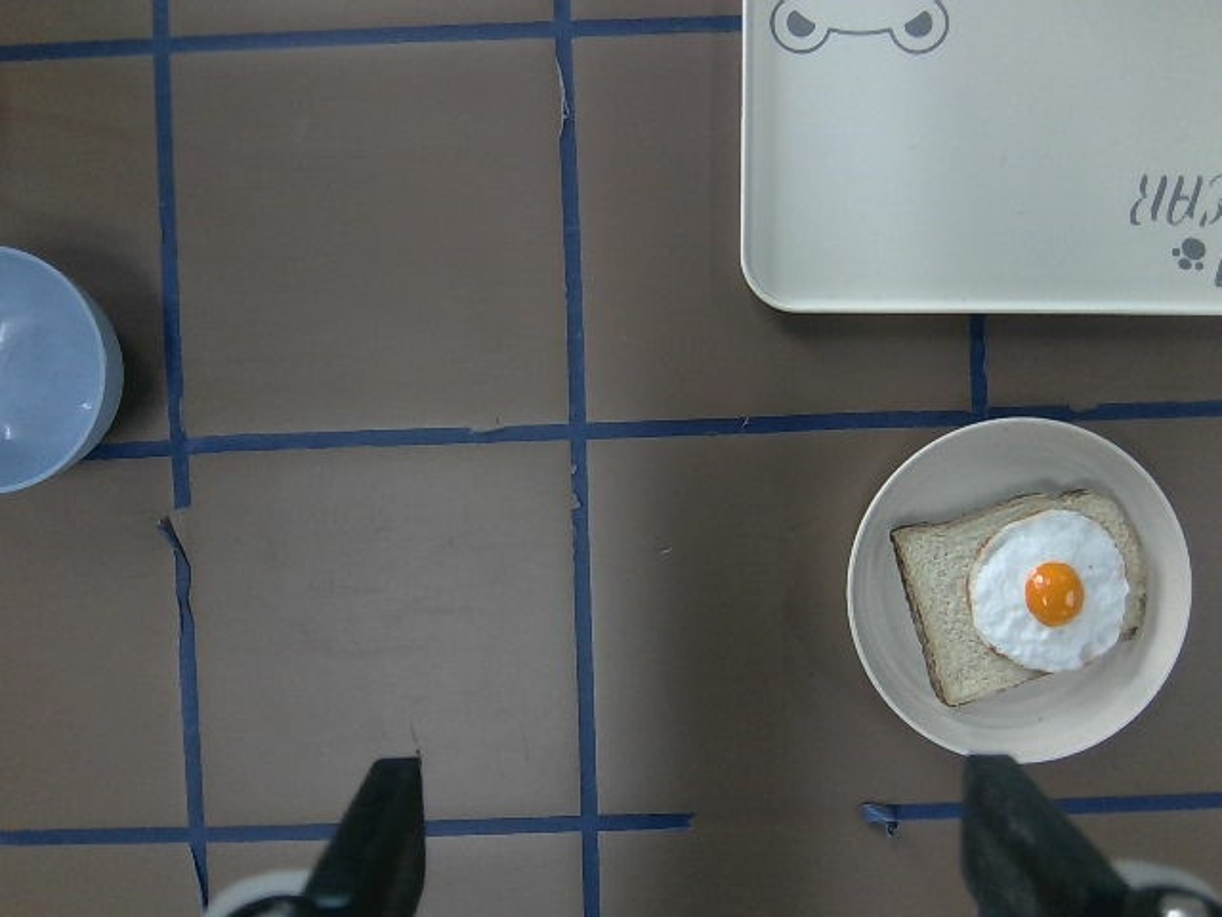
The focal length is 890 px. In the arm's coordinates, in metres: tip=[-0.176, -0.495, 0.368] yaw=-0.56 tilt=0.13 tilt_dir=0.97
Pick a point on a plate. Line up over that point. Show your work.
Plate: at (1051, 717)
Where the gripper would land: (640, 566)
Error right in the image ≈ 0.240 m
Error up in the image ≈ -0.093 m
Image right, in the arm's axes = (cos(yaw), sin(yaw)) = (cos(-0.56), sin(-0.56)) = (0.847, -0.531)
Image up, in the arm's axes = (-sin(yaw), cos(yaw)) = (0.531, 0.847)
Move = error right * image right + error up * image up = 0.240 * (0.847, -0.531) + (-0.093) * (0.531, 0.847) = (0.154, -0.206) m
Target = tip + move = (-0.176, -0.495) + (0.154, -0.206) = (-0.022, -0.701) m
Distance to move = sqrt(0.154^2 + (-0.206)^2) = 0.257 m
Already lined up (within 0.02 m)? 0.257 >= 0.02, so no
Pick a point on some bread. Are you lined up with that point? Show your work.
Bread: at (936, 553)
Where the gripper would land: (640, 566)
Error right in the image ≈ 0.170 m
Error up in the image ≈ 0.006 m
Image right, in the arm's axes = (cos(yaw), sin(yaw)) = (cos(-0.56), sin(-0.56)) = (0.847, -0.531)
Image up, in the arm's axes = (-sin(yaw), cos(yaw)) = (0.531, 0.847)
Move = error right * image right + error up * image up = 0.170 * (0.847, -0.531) + 0.006 * (0.531, 0.847) = (0.147, -0.085) m
Target = tip + move = (-0.176, -0.495) + (0.147, -0.085) = (-0.029, -0.580) m
Distance to move = sqrt(0.147^2 + (-0.085)^2) = 0.170 m
Lined up (within 0.02 m)? 0.170 >= 0.02, so no
